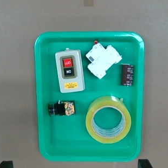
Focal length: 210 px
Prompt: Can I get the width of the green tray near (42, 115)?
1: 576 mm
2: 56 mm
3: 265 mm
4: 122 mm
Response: 3

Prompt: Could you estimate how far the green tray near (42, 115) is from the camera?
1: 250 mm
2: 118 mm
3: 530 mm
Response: 3

